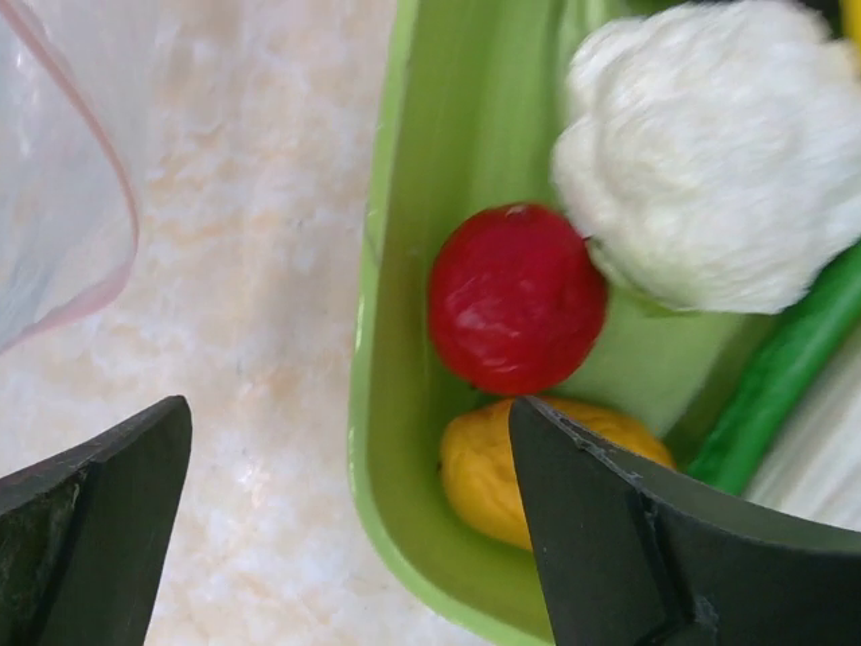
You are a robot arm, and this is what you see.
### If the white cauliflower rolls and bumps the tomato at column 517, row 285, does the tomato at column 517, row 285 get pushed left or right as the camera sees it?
left

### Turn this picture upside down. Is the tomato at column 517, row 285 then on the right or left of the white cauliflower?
right

